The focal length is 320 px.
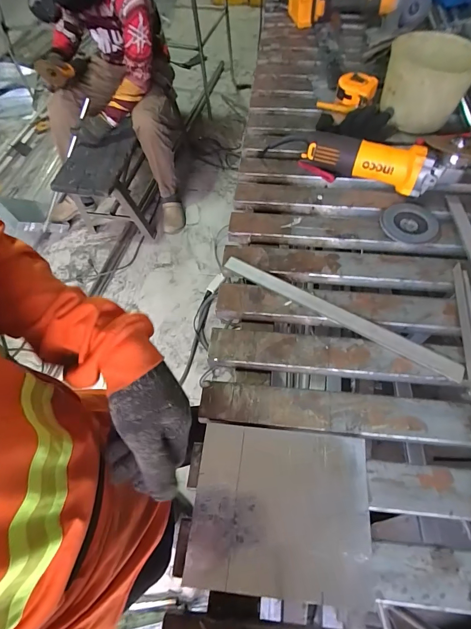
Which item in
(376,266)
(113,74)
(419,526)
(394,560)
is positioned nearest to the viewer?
(394,560)

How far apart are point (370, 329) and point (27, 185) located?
2417 millimetres

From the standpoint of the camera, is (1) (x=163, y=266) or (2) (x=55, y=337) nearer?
(2) (x=55, y=337)

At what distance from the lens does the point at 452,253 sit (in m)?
0.507

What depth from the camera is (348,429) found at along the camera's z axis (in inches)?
14.96

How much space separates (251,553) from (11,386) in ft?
0.890

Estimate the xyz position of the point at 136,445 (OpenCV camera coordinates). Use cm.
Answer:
(-8.9, 11.8, 29.7)

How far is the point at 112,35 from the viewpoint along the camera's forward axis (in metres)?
1.380

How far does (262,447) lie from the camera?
1.236 ft

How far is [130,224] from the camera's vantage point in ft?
5.780

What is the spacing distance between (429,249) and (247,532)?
482 mm

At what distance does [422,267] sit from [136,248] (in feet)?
5.040

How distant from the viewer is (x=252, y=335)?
0.448 m

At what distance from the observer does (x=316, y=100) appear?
72.3 centimetres

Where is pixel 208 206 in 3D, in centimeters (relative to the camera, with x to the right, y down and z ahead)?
(-15.1, -60.7, 182.3)

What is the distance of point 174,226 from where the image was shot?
175.3 centimetres

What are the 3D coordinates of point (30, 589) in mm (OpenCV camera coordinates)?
(-158, 212, 258)

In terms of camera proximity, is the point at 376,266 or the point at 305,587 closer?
the point at 305,587

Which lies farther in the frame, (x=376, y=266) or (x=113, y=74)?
(x=113, y=74)

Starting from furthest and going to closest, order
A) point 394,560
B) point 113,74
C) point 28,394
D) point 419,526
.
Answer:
1. point 113,74
2. point 419,526
3. point 394,560
4. point 28,394

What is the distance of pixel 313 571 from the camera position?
0.312 m

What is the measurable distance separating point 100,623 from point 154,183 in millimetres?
1789

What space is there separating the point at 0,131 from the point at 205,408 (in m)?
2.690
